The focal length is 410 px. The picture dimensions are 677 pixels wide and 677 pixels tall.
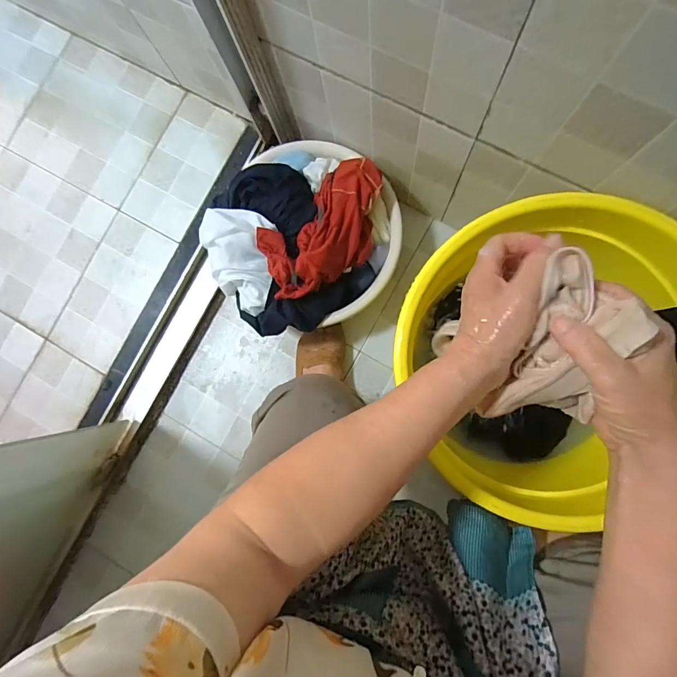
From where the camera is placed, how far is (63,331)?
32.45 inches

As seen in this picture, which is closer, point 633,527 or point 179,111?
point 633,527

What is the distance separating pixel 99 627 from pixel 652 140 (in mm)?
556

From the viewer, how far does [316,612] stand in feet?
1.141

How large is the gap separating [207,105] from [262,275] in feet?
1.484

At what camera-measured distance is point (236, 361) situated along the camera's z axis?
2.700 feet

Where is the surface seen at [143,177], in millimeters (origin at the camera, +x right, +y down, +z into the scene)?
(-400, -332, 840)

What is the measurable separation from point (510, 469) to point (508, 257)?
14.05 inches

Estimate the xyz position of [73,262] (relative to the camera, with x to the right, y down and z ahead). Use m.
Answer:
(-0.542, -0.155, 0.835)

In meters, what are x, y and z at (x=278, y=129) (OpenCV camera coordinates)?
(-0.107, -0.371, 0.725)

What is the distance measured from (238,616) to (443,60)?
525mm

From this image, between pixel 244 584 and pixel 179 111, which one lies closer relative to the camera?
pixel 244 584

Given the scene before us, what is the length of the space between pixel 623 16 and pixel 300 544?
0.452 m

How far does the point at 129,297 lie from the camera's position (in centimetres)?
82.3

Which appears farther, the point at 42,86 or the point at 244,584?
the point at 42,86

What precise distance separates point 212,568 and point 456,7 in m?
0.489

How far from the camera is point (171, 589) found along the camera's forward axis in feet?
0.700

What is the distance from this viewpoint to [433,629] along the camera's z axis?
0.380 meters

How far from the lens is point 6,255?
2.769 ft

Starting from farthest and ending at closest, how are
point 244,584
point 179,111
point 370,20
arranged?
point 179,111 → point 370,20 → point 244,584

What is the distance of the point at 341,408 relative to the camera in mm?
358

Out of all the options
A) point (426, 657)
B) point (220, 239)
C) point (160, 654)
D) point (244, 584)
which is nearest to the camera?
point (160, 654)

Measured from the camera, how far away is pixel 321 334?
76.0 cm
